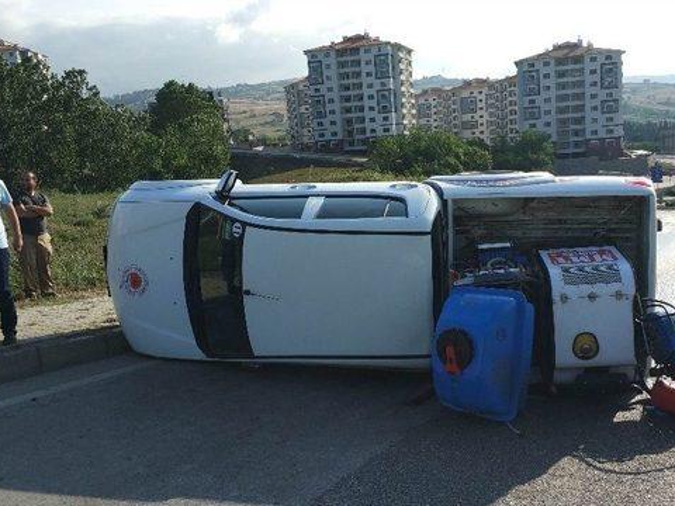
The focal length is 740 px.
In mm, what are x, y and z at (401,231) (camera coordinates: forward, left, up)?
(5733, -499, 170)

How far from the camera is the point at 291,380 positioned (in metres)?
6.46

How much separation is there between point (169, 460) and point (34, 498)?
0.80 meters

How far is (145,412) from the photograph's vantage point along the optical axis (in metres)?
5.69

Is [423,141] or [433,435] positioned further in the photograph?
[423,141]

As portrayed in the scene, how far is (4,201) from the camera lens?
7079 millimetres

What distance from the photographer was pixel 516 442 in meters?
4.82

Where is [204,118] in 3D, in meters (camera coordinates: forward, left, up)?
(71.82, 12.76, 12.93)

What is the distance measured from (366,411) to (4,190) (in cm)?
407

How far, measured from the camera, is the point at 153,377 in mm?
6612

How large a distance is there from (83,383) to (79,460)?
71.9 inches

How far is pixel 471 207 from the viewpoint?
20.5 feet

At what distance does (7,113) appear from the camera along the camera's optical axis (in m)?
43.2

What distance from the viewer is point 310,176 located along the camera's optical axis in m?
46.1

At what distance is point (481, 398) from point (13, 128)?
42764 mm

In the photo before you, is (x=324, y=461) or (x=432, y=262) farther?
(x=432, y=262)

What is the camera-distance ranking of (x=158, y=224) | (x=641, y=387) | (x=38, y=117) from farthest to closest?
(x=38, y=117) > (x=158, y=224) > (x=641, y=387)

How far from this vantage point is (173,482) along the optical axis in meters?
4.39

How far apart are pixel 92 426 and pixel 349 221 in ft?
7.99

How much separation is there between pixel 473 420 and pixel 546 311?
0.99 m

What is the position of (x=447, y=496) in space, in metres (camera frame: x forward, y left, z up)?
(4.06, -0.61, -1.35)

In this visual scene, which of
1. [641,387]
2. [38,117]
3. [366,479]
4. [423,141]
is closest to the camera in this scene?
[366,479]
